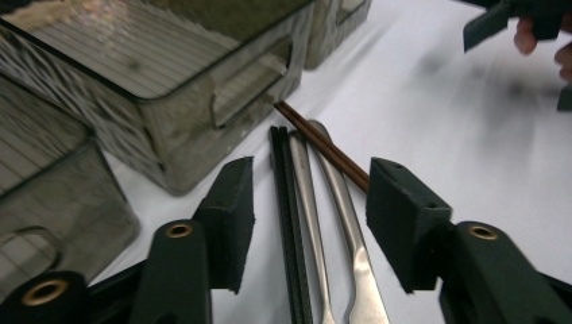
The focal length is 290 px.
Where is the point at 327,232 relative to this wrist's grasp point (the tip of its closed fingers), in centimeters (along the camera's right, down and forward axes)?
(1.5, 3.6, 6.5)

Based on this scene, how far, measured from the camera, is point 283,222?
174mm

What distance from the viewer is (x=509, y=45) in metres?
0.354

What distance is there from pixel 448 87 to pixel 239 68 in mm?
228

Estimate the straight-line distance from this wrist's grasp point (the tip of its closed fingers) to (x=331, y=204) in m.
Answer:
0.082

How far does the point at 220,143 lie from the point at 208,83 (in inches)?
2.05

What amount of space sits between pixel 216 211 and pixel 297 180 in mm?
128

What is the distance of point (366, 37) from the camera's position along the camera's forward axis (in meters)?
0.331

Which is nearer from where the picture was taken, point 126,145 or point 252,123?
point 126,145

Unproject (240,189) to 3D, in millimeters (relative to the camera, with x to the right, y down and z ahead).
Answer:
(-13, 8, 85)

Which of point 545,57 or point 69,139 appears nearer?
point 69,139

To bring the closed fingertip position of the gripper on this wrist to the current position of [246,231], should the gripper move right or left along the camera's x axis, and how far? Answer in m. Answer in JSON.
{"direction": "left", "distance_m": 0.022}

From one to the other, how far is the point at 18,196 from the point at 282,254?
0.120 meters

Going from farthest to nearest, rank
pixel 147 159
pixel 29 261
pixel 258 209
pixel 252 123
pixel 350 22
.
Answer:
pixel 350 22 → pixel 252 123 → pixel 258 209 → pixel 147 159 → pixel 29 261

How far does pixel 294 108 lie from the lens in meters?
0.245

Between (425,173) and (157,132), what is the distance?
0.604 feet

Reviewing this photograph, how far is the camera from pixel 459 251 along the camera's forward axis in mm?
63

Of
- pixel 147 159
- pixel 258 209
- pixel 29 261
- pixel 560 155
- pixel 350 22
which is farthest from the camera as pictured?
pixel 350 22

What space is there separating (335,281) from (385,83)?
199 mm

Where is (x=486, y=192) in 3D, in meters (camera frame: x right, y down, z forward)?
(0.146, 0.022, 0.212)

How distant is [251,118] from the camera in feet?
0.684

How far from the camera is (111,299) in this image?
6.1 centimetres

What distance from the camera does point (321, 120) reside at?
24.1cm

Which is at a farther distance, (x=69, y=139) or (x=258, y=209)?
(x=258, y=209)

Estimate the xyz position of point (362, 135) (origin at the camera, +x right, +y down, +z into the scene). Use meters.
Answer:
(0.061, -0.021, 0.234)

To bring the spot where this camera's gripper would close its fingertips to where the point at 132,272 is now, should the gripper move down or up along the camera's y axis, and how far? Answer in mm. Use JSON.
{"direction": "down", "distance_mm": 17}

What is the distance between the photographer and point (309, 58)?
27.0 cm
